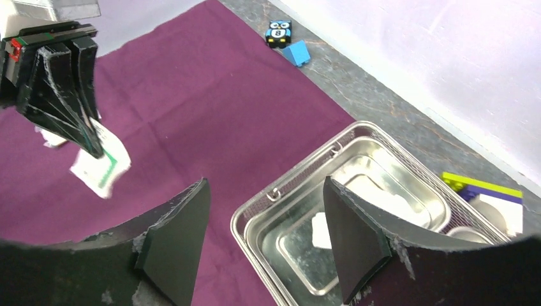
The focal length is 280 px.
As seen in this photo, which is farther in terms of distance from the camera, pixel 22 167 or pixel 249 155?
pixel 22 167

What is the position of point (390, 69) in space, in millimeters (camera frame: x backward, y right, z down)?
(-509, 224, -156)

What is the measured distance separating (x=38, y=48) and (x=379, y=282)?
0.944ft

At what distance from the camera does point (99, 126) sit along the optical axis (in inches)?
11.20

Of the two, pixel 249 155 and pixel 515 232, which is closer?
pixel 515 232

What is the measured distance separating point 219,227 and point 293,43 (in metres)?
0.408

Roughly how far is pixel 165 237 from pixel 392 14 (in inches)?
19.36

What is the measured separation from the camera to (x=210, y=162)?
474 millimetres

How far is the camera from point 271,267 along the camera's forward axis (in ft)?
1.244

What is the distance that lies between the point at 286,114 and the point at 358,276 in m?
0.425

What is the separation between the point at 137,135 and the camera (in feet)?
1.710

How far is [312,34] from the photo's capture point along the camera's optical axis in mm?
595

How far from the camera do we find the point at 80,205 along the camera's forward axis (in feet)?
1.528

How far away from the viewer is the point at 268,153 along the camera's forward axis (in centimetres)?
46.9

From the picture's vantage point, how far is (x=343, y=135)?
1.279 feet

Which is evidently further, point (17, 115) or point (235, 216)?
point (17, 115)

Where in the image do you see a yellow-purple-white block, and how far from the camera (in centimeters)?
(488, 191), 36.7 centimeters

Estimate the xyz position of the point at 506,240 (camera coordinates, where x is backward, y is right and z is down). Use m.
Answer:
(-0.310, 0.269, 0.098)
